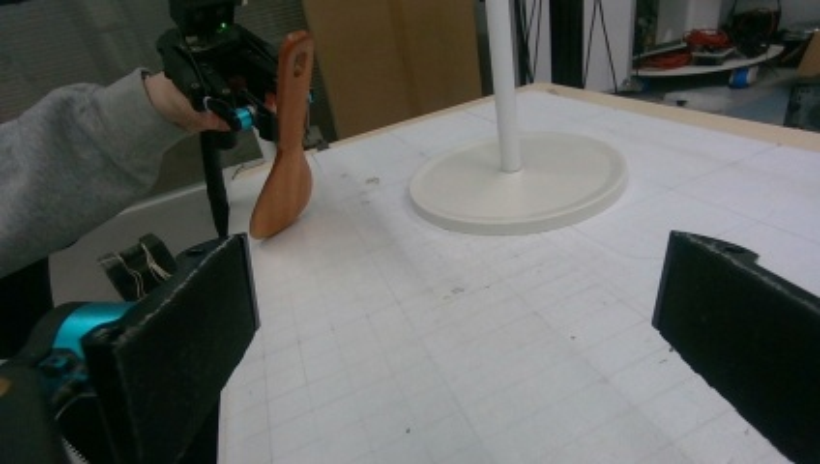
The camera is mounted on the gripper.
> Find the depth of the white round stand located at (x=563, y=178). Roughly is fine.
Approximately 0.38 m
